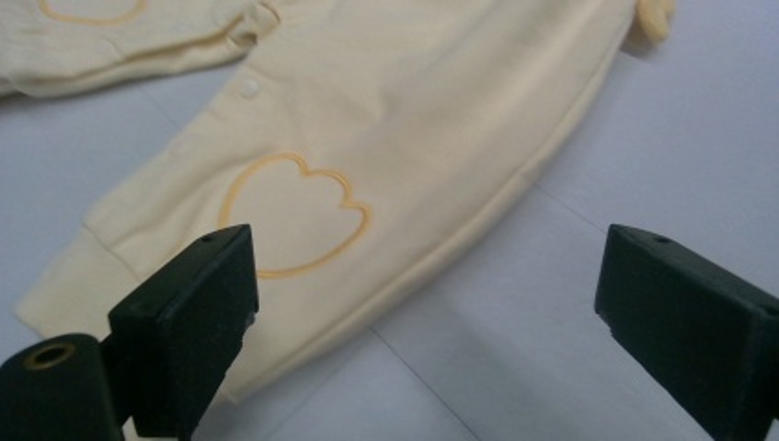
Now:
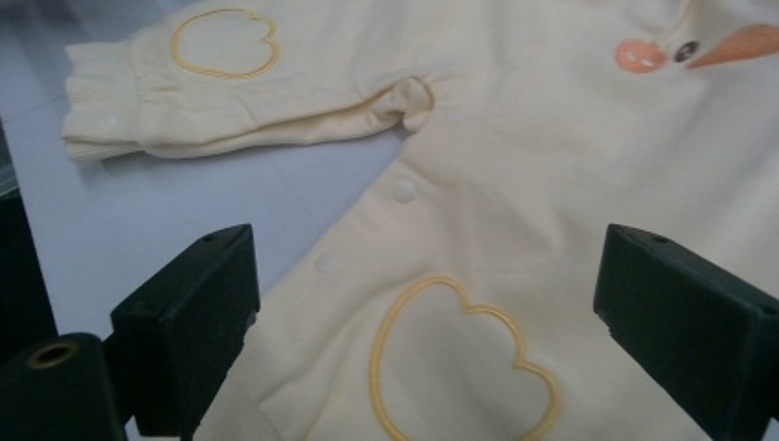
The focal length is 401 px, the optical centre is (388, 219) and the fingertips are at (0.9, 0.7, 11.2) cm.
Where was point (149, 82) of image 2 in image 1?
[13, 26]
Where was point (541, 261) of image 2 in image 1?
[365, 129]
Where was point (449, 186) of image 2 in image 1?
[287, 80]
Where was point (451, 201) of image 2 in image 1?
[290, 93]
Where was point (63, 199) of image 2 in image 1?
out of view
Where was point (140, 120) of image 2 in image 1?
[5, 57]
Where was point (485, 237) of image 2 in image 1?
[320, 117]
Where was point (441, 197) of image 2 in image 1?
[282, 91]
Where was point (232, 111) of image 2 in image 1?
[100, 48]
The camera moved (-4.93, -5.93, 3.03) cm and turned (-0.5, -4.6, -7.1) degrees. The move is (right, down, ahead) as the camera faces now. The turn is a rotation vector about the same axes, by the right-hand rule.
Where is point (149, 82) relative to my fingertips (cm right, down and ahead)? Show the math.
In image 1: (13, 26)
Lens distortion: small
Corrected for the turn = (13, 26) rotated by (0.5, 4.6, 7.1) degrees = (92, -6)
Disparity in y = -6 - 82 = -88 px
Pixels from centre = -6 - 219 = -225 px
Depth = (focal length × move down - pixels from centre × move ahead) / disparity = (401 × (-5.93) - (-225) × 3.03) / (-88) = (-2377.93 - (-681.75)) / (-88) = -1696.18 / (-88) = 19.3 cm
Right of the camera = (x - centre x) × depth / focal length = (149 - 388) × 19.3 / 401 = -11.5 cm
Down from the camera = (y - centre y) × depth / focal length = (82 - 219) × 19.3 / 401 = -6.6 cm
From the fingertips = (right, down, depth) - fingertips = (-11.5, -6.6, 19.3) - (0.9, 0.7, 11.2) = (-12.4, -7.3, 8.1) cm
Is that point where the fingertips would close? no
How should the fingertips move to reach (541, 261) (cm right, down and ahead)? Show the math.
In image 1: (365, 129)
Lens distortion: small
Corrected for the turn = (365, 129) rotated by (0.5, 4.6, 7.1) degrees = (409, 125)
Disparity in y = 125 - 261 = -136 px
Pixels from centre = 125 - 219 = -94 px
Depth = (focal length × move down - pixels from centre × move ahead) / disparity = (401 × (-5.93) - (-94) × 3.03) / (-136) = (-2377.93 - (-284.82)) / (-136) = -2093.11 / (-136) = 15.4 cm
Right of the camera = (x - centre x) × depth / focal length = (541 - 388) × 15.4 / 401 = 5.9 cm
Down from the camera = (y - centre y) × depth / focal length = (261 - 219) × 15.4 / 401 = 1.6 cm
From the fingertips = (right, down, depth) - fingertips = (5.9, 1.6, 15.4) - (0.9, 0.7, 11.2) = (5.0, 0.9, 4.2) cm
Is that point where the fingertips would close? no
